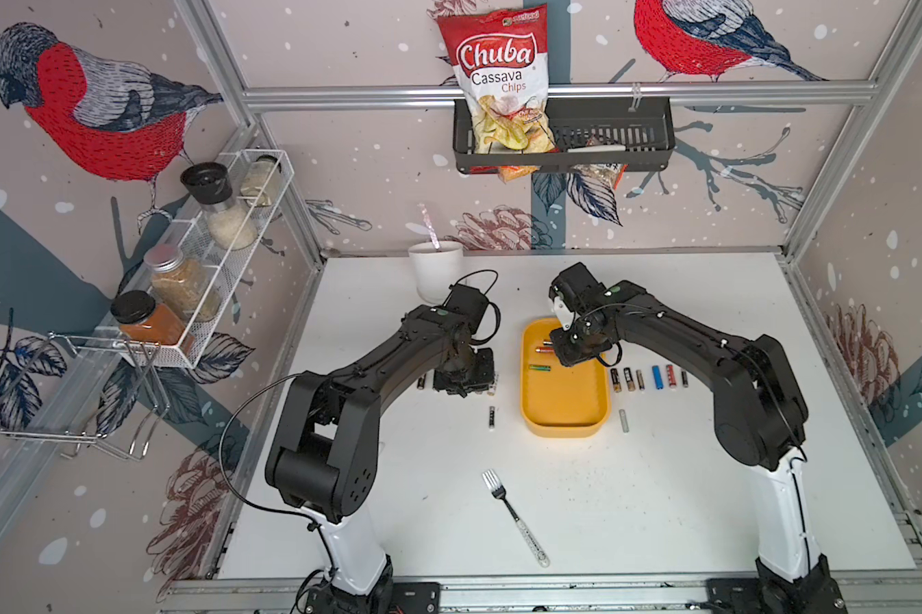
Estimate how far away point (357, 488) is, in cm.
49.5
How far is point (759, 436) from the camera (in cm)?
55.2
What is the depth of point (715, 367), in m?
0.569
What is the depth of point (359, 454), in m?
0.481
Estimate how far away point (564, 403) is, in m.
0.958
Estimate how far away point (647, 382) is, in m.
1.000
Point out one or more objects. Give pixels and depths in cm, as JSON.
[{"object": "clear acrylic spice rack", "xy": [227, 208], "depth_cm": 77.1}, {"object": "silver metal fork", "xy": [494, 486], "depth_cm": 87.0}, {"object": "small clear spice jar", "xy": [262, 173], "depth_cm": 88.4}]
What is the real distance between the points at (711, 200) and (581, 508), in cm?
77.5
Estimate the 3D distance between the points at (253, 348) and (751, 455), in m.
0.939
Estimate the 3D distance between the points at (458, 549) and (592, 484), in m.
0.248
